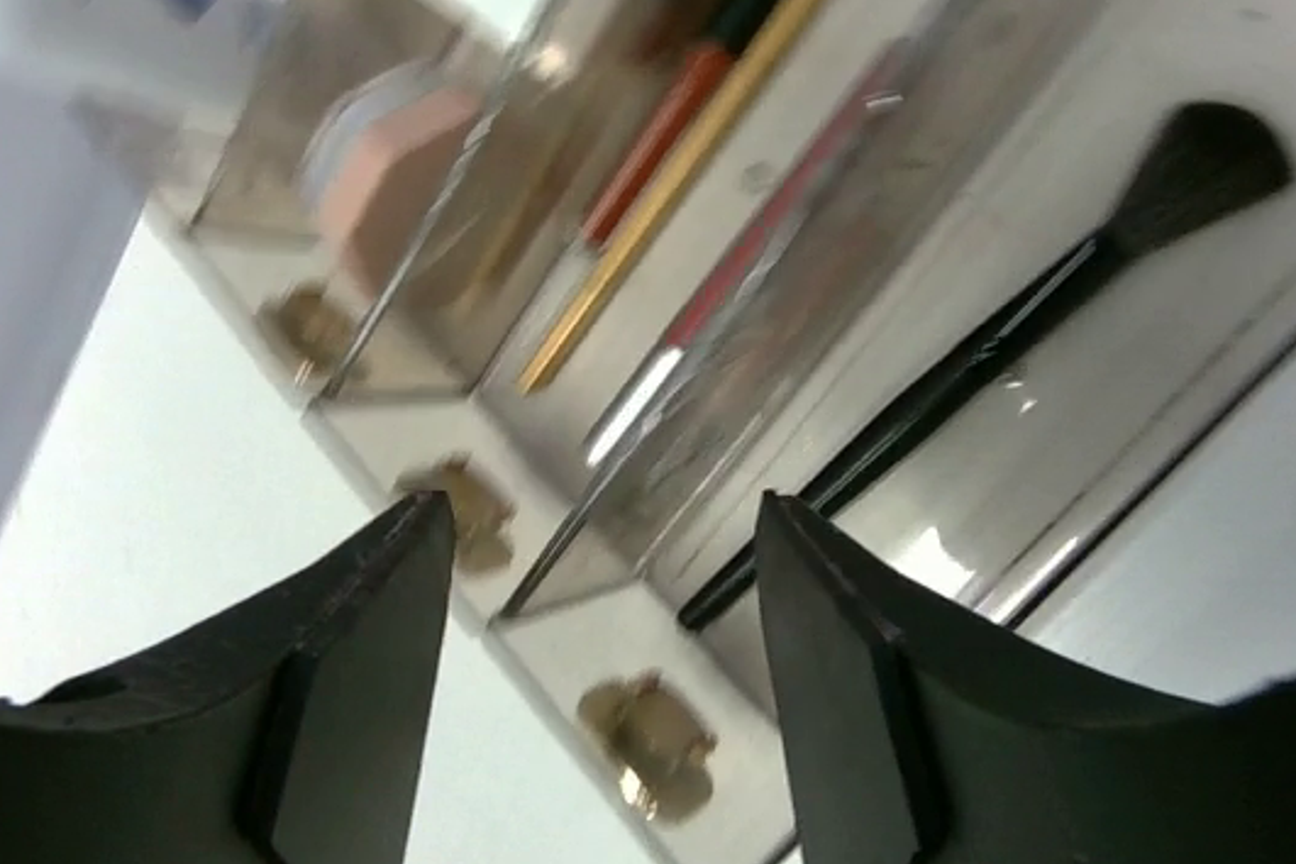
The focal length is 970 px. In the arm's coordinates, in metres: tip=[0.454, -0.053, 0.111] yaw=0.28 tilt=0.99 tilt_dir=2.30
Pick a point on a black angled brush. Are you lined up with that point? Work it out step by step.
Black angled brush: pixel (1211, 162)
Spot straight below the gripper: (848, 461)
Offset right in the picture ≈ 0.077 m
Offset up in the picture ≈ 0.063 m
Picture right, in the arm's axes = (cos(yaw), sin(yaw)) = (cos(0.28), sin(0.28)) = (0.961, 0.276)
Picture up, in the arm's axes = (-sin(yaw), cos(yaw)) = (-0.276, 0.961)
Move = offset right · picture right + offset up · picture up = 0.077 · (0.961, 0.276) + 0.063 · (-0.276, 0.961) = (0.057, 0.082) m
Target = tip + move = (0.454, -0.053) + (0.057, 0.082) = (0.511, 0.029) m
Length of the move = √(0.057² + 0.082²) = 0.100 m
Lined up (within 0.02 m)? 0.100 ≥ 0.02, so no
